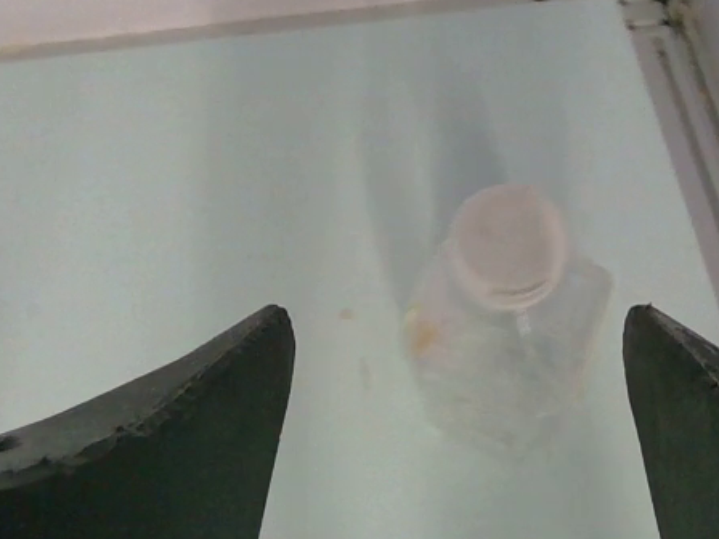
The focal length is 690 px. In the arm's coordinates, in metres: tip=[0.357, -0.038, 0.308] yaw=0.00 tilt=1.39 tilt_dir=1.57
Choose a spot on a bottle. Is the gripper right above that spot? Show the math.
Bottle: at (511, 295)
Where the gripper would land: (472, 509)
Error right in the image ≈ 0.016 m
Error up in the image ≈ 0.041 m
Image right, in the arm's axes = (cos(yaw), sin(yaw)) = (cos(0.00), sin(0.00)) = (1.000, 0.000)
Image up, in the arm's axes = (-sin(yaw), cos(yaw)) = (0.000, 1.000)
Move = error right × image right + error up × image up = 0.016 × (1.000, 0.000) + 0.041 × (0.000, 1.000) = (0.016, 0.041) m
Target = tip + move = (0.357, -0.038) + (0.016, 0.041) = (0.373, 0.003) m
Distance to move = √(0.016² + 0.041²) = 0.044 m
Lined up (within 0.02 m)? 0.044 ≥ 0.02, so no
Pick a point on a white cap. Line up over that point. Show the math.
White cap: at (506, 251)
Where the gripper would land: (472, 509)
Error right in the image ≈ 0.015 m
Error up in the image ≈ 0.055 m
Image right, in the arm's axes = (cos(yaw), sin(yaw)) = (cos(0.00), sin(0.00)) = (1.000, 0.000)
Image up, in the arm's axes = (-sin(yaw), cos(yaw)) = (0.000, 1.000)
Move = error right × image right + error up × image up = 0.015 × (1.000, 0.000) + 0.055 × (0.000, 1.000) = (0.015, 0.055) m
Target = tip + move = (0.357, -0.038) + (0.015, 0.055) = (0.372, 0.017) m
Distance to move = √(0.015² + 0.055²) = 0.057 m
Already lined up (within 0.02 m)? 0.057 ≥ 0.02, so no
